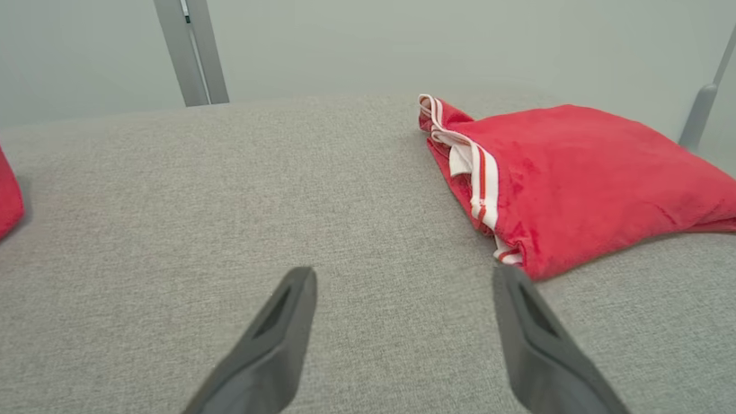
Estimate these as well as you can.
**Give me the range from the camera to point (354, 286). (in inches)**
10 inches.

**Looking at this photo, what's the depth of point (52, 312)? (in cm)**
23 centimeters.

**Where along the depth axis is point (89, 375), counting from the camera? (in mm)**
202 millimeters.

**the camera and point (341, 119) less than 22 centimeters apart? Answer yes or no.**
No.

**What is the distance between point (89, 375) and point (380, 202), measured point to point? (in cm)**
19 centimeters.

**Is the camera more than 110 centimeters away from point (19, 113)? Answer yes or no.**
No.

